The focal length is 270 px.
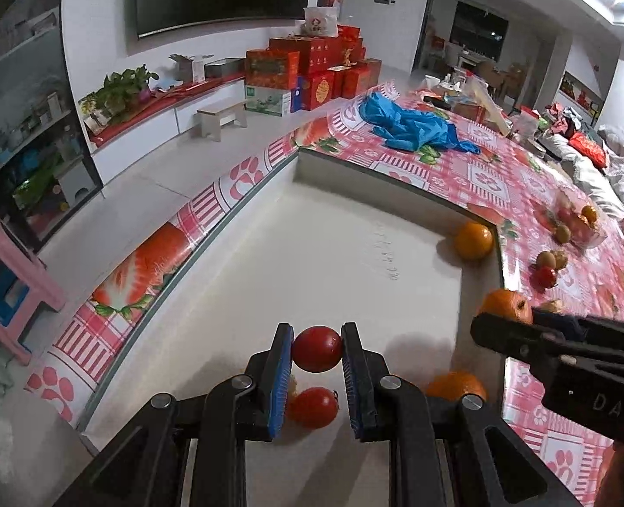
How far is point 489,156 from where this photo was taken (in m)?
0.410

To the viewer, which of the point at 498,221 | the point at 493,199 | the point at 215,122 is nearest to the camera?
the point at 498,221

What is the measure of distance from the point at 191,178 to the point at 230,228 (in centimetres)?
120.1

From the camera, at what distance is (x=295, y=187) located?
10.31 inches

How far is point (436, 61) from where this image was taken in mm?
3754

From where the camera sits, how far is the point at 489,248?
20.3 cm

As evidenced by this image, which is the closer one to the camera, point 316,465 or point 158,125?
point 316,465

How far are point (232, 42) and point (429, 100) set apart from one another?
5.884 ft

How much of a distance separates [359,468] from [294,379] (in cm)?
6.7

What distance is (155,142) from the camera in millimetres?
1244

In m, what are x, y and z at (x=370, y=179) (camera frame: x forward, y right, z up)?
(0.243, 0.055, 0.070)

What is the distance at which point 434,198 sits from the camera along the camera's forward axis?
22.9 centimetres

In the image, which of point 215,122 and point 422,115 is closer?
point 422,115

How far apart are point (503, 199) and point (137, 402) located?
0.465 meters

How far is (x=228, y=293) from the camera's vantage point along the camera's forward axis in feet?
0.595

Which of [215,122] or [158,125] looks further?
[215,122]

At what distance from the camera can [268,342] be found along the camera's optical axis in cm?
16.1

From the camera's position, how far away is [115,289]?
146 mm

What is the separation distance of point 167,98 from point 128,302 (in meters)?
1.583

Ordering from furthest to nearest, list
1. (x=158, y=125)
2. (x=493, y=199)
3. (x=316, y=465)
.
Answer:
1. (x=158, y=125)
2. (x=493, y=199)
3. (x=316, y=465)

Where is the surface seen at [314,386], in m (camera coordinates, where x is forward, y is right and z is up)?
(0.131, 0.001, -0.071)

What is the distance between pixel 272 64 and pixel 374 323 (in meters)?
1.860

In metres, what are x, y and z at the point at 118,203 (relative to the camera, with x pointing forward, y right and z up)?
(1.051, -0.951, 0.253)
